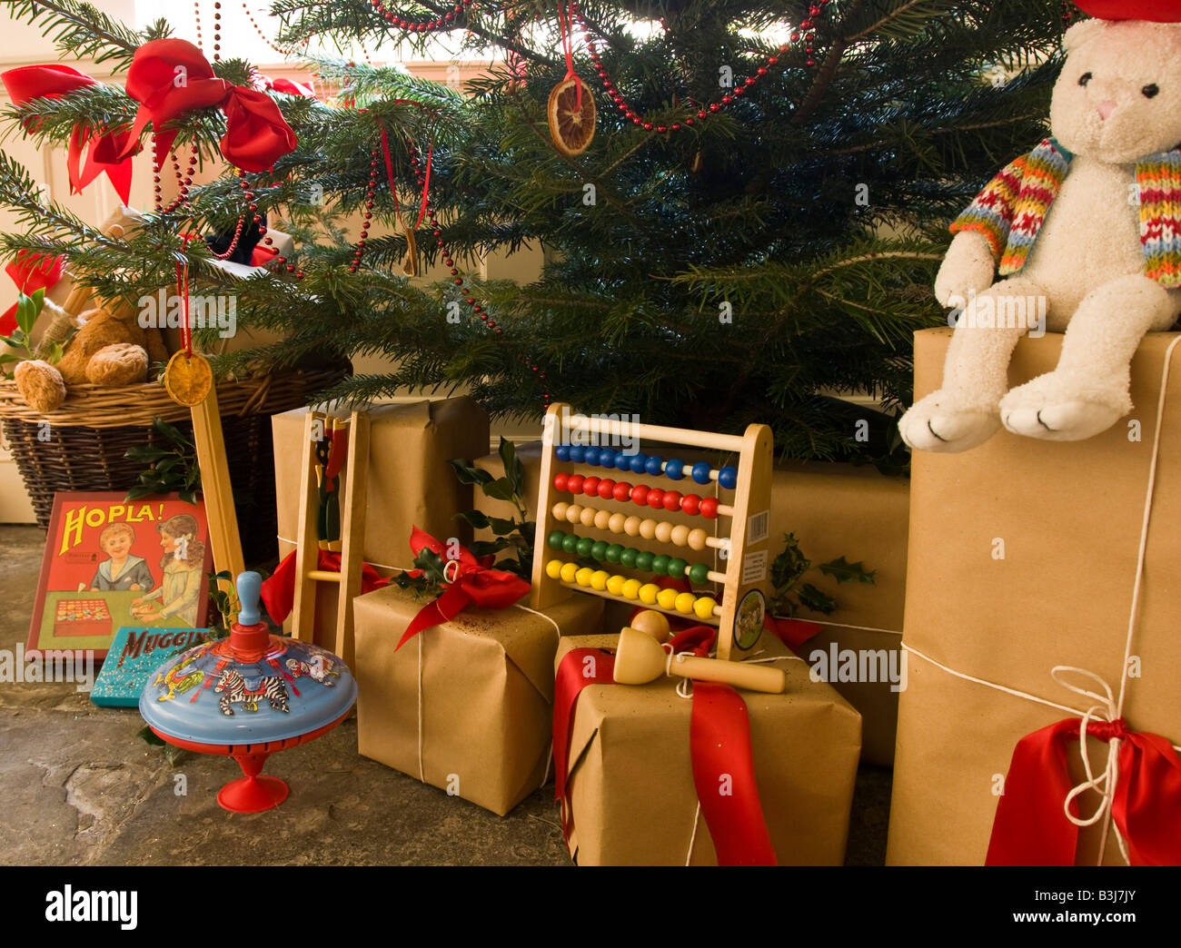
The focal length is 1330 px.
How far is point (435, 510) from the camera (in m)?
1.43
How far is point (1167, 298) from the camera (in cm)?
94.2
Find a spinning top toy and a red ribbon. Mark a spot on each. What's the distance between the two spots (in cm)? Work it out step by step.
Spinning top toy: at (248, 700), depth ~ 121.2 cm
Red ribbon: at (705, 751), depth ~ 108.9 cm
Difference in the image plane ~ 40.7 cm
Depth difference = 121.2 - 108.9 = 12.3 cm
Distance = sqrt(difference in the image plane**2 + depth difference**2) = sqrt(40.7**2 + 12.3**2) = 42.5 cm
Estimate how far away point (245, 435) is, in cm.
176.1
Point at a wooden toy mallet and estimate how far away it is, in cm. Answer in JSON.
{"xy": [662, 663], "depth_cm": 115.2}
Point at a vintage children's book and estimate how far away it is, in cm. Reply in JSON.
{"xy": [119, 569], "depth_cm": 161.5}
